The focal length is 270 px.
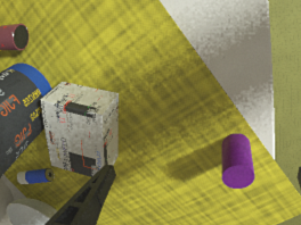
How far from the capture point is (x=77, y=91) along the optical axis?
0.206 metres

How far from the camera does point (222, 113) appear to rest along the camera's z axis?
198 millimetres

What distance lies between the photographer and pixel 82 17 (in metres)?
0.188

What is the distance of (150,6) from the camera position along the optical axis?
0.566 ft

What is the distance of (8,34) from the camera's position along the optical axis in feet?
0.618

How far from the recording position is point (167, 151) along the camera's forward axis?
0.749 ft

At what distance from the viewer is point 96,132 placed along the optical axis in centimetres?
19.1
